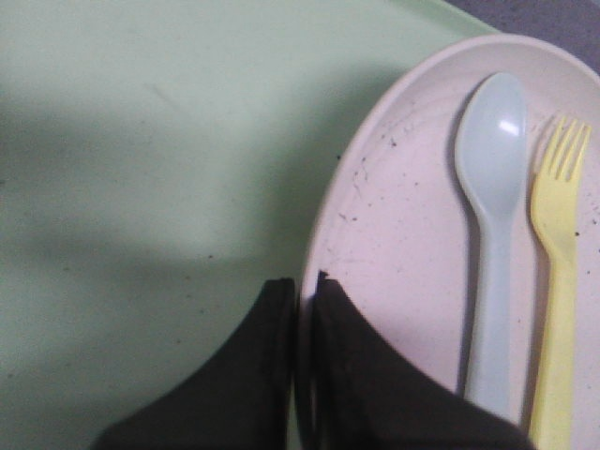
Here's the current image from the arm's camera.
How far away does the surface at 149,36 sit from the point where this was shot?
[A] 6.1 in
[B] 3.1 in

[A]

How far away does the surface at 577,391 sit from the point where this was shot?
[A] 7.7 in
[B] 21.3 in
[C] 12.8 in

[A]

How far away does the surface at 1,352 sit from the point where this was shot?
[A] 4.4 in
[B] 0.5 in
[C] 1.0 in
[D] 2.1 in

[A]

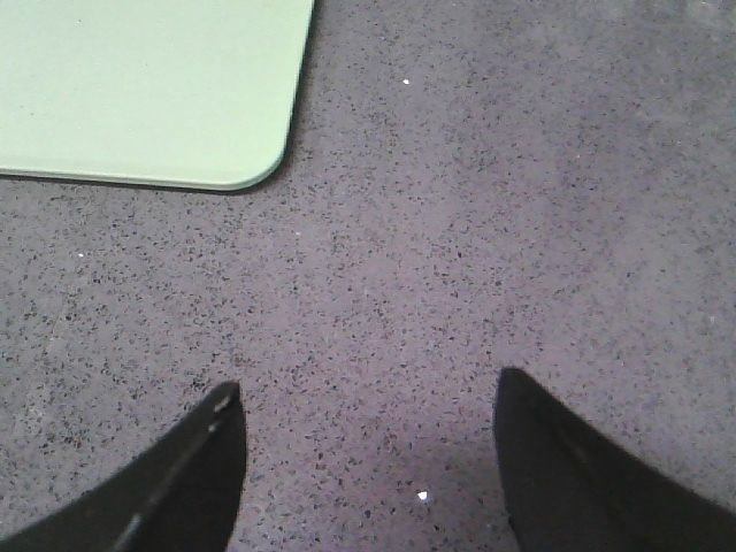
How far away does the surface at 369,281 sit from the point where this was shot?
[A] 5.5 in
[B] 12.4 in
[C] 8.2 in
[D] 18.7 in

[B]

How far away does the surface at 681,357 sit from the point where this was shot?
[A] 7.6 in
[B] 11.5 in

[B]

How far away does the surface at 438,30 sit from the point where this was shot?
[A] 8.1 in
[B] 16.6 in

[B]

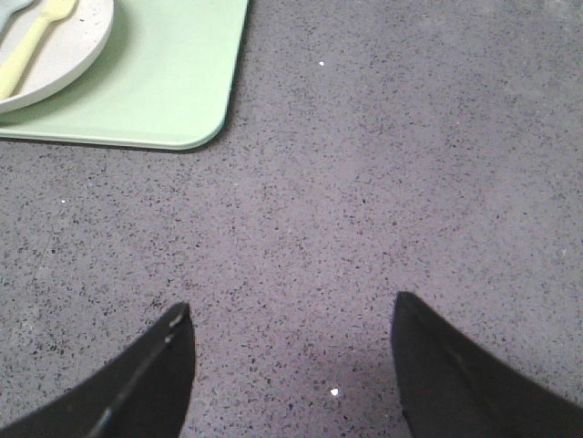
How far away does the surface at 487,411 sit from the point where this was shot?
[A] 1.6 in
[B] 2.6 in
[C] 1.0 in
[D] 0.6 in

[B]

How far away does the surface at 126,392 sit from the point where this was shot?
[A] 4.7 in
[B] 2.9 in

[B]

How far away does the surface at 483,394 sit from the point where this was shot?
[A] 5.7 in
[B] 2.8 in
[C] 24.8 in
[D] 11.9 in

[B]

